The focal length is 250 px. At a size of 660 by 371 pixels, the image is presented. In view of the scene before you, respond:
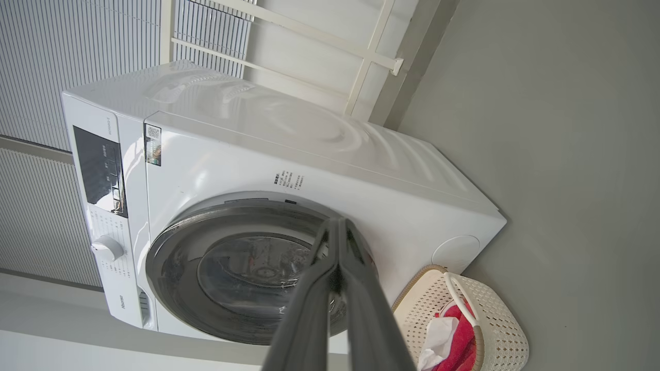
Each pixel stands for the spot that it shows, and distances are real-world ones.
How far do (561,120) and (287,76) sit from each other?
3.641 ft

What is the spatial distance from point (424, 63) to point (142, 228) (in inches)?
46.63

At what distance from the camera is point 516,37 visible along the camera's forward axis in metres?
0.645

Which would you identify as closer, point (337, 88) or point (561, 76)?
point (561, 76)

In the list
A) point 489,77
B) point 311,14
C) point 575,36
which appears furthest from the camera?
point 311,14

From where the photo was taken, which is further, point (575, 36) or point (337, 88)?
point (337, 88)

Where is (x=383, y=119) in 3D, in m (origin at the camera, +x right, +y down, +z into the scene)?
(0.263, -0.427, 1.227)

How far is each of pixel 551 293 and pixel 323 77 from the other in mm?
1220

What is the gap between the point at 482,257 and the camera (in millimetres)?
590

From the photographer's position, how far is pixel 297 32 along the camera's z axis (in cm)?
112.5

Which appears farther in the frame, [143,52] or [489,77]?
[143,52]

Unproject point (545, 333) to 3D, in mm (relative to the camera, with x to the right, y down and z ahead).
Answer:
(378, 220, 425)

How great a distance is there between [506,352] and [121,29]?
5.639ft

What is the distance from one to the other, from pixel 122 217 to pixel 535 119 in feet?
2.868

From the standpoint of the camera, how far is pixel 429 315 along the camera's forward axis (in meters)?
0.645

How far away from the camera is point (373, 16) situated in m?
1.133

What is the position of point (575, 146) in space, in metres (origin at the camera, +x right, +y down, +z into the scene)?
(0.456, -0.112, 0.449)

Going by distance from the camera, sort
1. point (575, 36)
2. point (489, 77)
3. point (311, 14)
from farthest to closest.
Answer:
point (311, 14) > point (489, 77) > point (575, 36)

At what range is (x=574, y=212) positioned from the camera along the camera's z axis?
0.428 metres

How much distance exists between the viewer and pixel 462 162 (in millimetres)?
744

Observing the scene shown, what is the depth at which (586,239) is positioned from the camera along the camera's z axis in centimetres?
40.0

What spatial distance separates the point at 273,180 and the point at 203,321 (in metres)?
0.421

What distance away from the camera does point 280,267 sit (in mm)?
610
